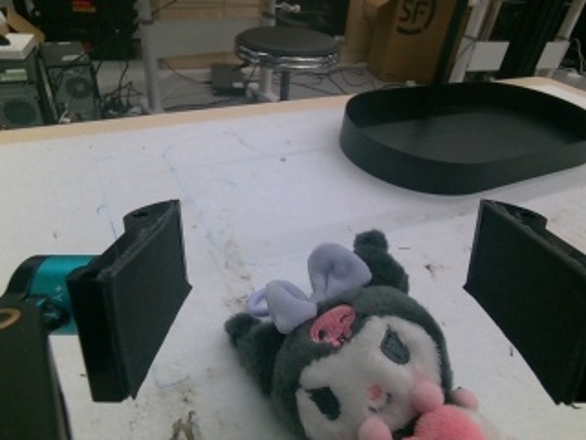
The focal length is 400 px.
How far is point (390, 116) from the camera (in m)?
0.43
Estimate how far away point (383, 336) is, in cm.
14.0
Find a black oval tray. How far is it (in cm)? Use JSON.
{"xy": [462, 138], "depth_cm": 41.4}
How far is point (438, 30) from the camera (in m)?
2.46
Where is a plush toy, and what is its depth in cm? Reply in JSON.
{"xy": [343, 345], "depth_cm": 14.2}
